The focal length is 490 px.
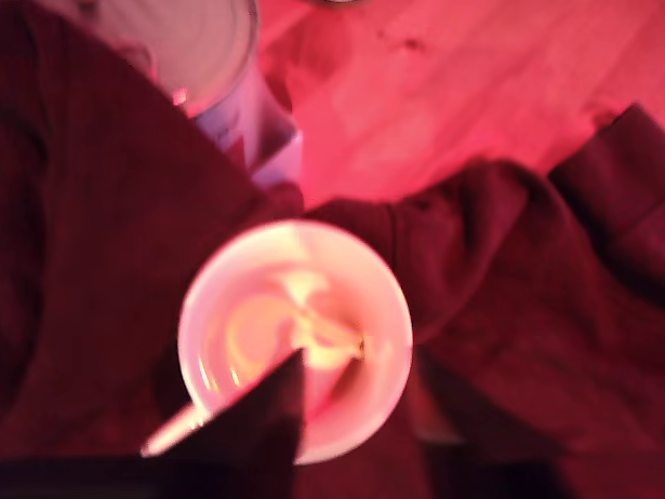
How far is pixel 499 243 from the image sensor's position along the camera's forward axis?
259 mm

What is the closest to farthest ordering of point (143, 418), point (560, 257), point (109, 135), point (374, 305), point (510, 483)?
point (510, 483) → point (109, 135) → point (374, 305) → point (143, 418) → point (560, 257)

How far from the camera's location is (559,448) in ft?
0.249

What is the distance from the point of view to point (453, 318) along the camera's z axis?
0.259 metres

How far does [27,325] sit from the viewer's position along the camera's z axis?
0.159m

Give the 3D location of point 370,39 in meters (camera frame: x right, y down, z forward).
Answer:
(0.026, -0.144, 0.336)

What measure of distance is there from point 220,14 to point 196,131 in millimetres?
55

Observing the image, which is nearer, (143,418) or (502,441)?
(502,441)

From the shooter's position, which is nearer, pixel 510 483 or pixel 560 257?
pixel 510 483

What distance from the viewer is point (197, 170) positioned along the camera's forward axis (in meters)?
0.154

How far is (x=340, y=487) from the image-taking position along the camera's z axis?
0.228m

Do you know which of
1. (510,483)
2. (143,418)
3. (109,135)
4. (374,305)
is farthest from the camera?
(143,418)

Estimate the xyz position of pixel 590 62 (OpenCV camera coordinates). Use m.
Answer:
(0.187, -0.136, 0.353)

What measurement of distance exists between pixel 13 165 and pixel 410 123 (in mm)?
230

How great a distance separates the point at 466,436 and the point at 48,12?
14.6 centimetres

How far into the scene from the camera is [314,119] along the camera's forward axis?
0.307m

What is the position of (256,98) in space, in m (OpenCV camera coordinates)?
(-0.031, -0.061, 0.199)

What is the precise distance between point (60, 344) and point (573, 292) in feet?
0.807

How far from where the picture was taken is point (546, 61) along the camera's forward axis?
34.8cm

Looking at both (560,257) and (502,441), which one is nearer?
(502,441)

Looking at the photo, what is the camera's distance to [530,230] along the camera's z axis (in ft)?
0.893

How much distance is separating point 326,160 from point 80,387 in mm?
179

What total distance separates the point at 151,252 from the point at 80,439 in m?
0.111
